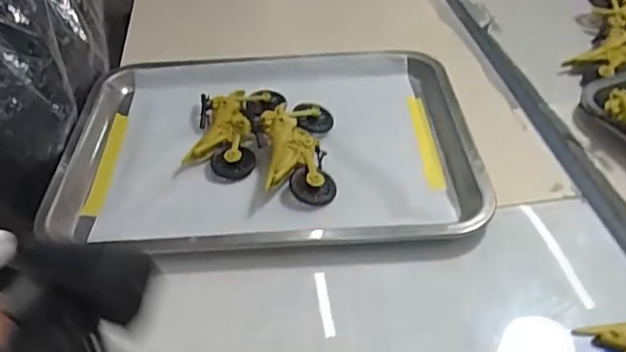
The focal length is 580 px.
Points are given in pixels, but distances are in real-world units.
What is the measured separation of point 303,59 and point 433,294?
11.51 inches

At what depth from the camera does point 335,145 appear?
51.8 cm

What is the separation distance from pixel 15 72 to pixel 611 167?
0.493 meters

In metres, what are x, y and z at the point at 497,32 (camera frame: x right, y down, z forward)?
(0.221, -0.173, 0.696)

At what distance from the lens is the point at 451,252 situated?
0.425 m

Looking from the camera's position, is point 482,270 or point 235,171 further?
point 235,171

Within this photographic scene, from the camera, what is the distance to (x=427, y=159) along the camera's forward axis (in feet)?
1.754

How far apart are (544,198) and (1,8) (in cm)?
45.8

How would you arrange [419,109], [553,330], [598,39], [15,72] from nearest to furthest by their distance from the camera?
[553,330] → [15,72] → [419,109] → [598,39]

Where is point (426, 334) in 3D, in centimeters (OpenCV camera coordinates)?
(8.1, 11.3, 41.4)

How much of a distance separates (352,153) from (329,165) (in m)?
0.028

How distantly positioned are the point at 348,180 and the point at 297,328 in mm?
135

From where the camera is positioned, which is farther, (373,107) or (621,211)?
(373,107)

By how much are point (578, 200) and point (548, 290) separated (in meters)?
0.089

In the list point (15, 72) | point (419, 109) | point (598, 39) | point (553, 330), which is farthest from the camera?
point (598, 39)

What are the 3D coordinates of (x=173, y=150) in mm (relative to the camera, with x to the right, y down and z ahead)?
(-125, -23, 520)

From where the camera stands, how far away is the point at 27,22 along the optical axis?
0.471 metres

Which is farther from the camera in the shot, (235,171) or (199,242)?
(235,171)

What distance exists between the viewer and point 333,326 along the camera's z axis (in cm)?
41.6

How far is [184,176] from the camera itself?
49.1 cm

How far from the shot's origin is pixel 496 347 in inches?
16.22

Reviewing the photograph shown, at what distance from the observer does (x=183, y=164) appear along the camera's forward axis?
49.6 cm

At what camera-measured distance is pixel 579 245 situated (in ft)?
1.427
